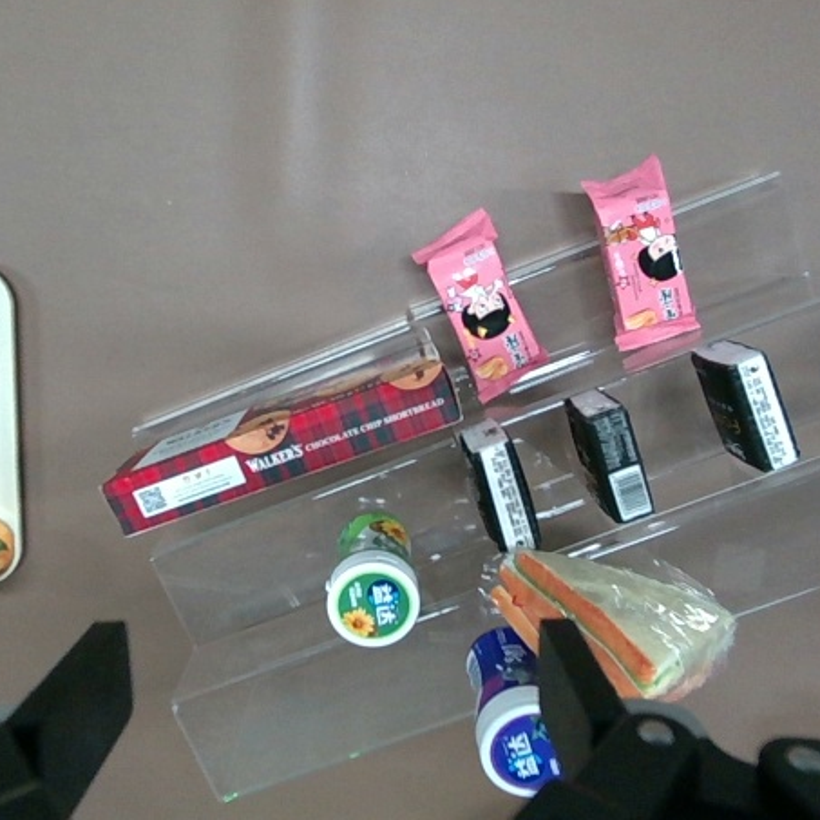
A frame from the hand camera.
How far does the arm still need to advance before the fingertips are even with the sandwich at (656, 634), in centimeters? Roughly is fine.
Roughly 18 cm.
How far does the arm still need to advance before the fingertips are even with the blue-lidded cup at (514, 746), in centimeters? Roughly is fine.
Roughly 18 cm.
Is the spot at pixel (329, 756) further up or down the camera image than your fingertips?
Down.
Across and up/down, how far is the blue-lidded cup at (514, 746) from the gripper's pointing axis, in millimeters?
Right: 75 mm, down: 156 mm.
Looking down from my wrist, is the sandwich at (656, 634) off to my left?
No.
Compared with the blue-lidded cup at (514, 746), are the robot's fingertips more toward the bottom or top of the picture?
Top.
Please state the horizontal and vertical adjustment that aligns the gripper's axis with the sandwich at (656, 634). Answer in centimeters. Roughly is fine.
Right: 14 cm, down: 9 cm.
